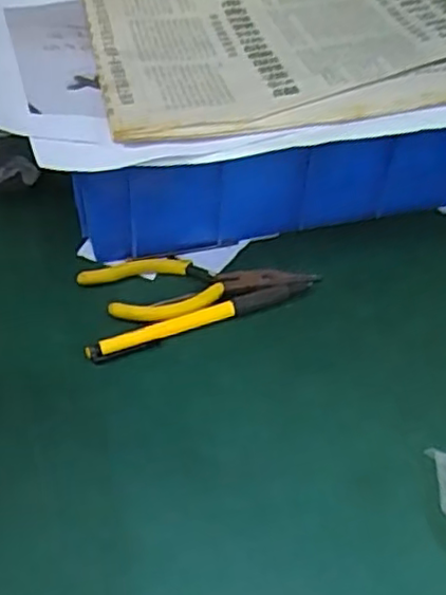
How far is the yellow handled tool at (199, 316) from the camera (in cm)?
41.0
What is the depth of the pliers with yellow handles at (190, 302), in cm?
42.7
